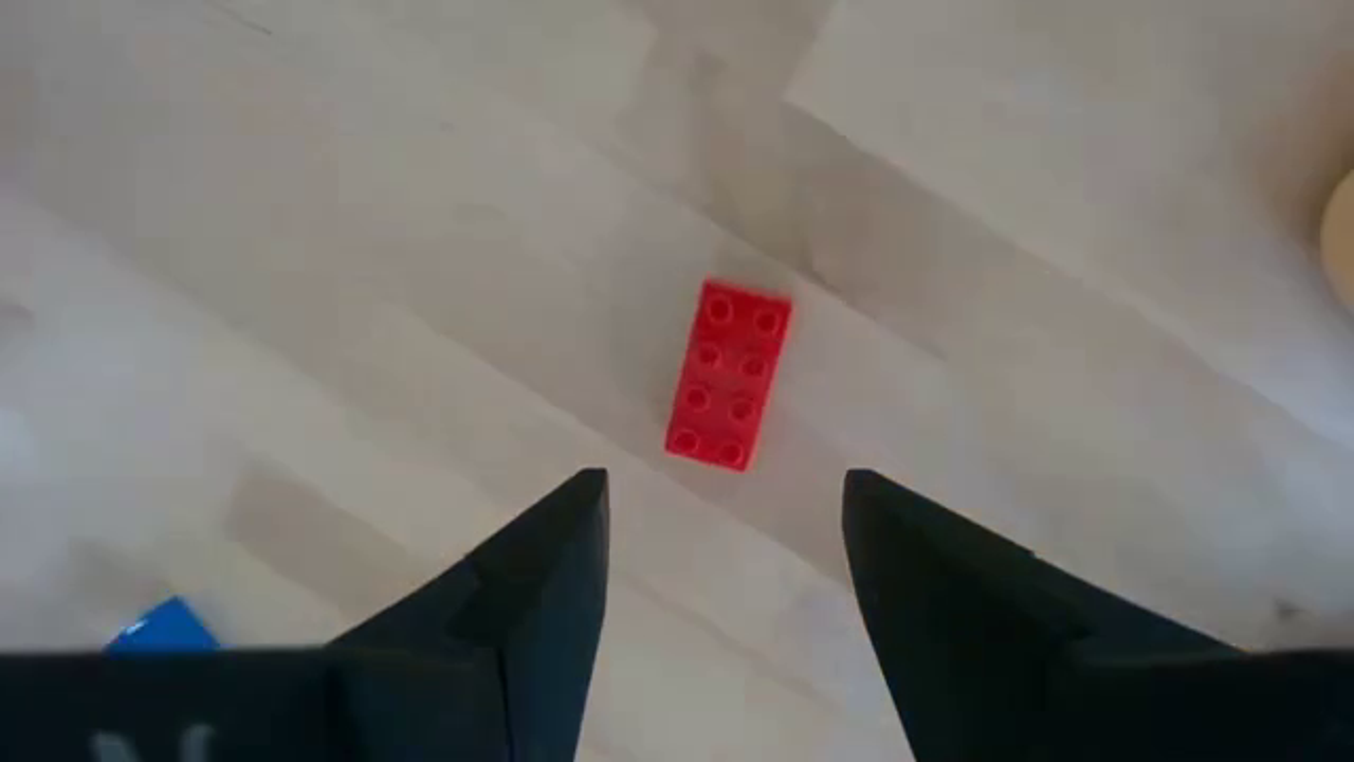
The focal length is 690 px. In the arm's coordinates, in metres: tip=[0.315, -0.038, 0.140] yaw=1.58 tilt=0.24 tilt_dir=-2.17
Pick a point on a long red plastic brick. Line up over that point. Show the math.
Long red plastic brick: pixel (728, 375)
Going straight down, the gripper lands at: (784, 343)
Error right in the image ≈ -0.020 m
Error up in the image ≈ -0.012 m
Image right, in the arm's axes = (cos(yaw), sin(yaw)) = (cos(1.58), sin(1.58)) = (-0.009, 1.000)
Image up, in the arm's axes = (-sin(yaw), cos(yaw)) = (-1.000, -0.009)
Move = error right × image right + error up × image up = -0.020 × (-0.009, 1.000) + (-0.012) × (-1.000, -0.009) = (0.012, -0.020) m
Goal = tip + move = (0.315, -0.038) + (0.012, -0.020) = (0.327, -0.058) m
Distance to move = √(0.012² + (-0.020)²) = 0.023 m
Already lined up (within 0.02 m)? 0.023 ≥ 0.02, so no
